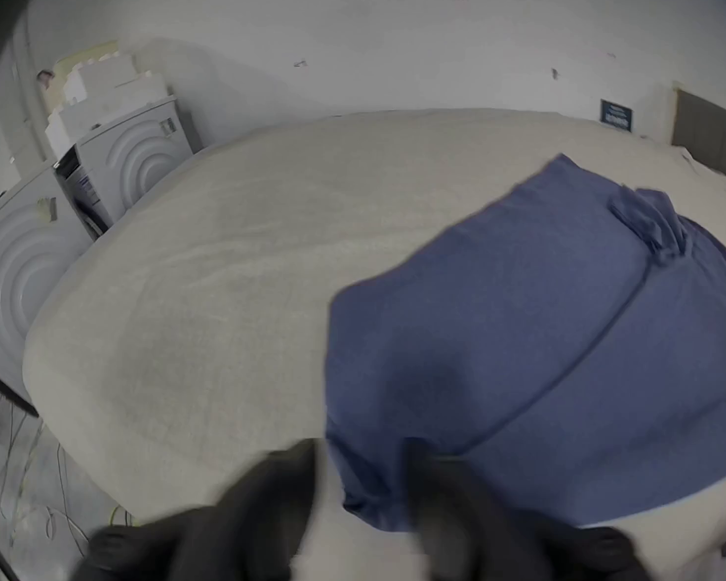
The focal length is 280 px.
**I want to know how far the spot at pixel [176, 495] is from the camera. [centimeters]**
11.8 cm

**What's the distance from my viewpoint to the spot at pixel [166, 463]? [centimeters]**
13.5 cm

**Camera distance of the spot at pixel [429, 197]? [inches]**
12.2 in

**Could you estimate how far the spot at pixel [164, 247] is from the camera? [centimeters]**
35.6 cm

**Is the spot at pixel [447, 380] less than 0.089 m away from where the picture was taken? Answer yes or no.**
No

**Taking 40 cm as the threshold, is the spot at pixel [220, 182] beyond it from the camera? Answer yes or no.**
Yes

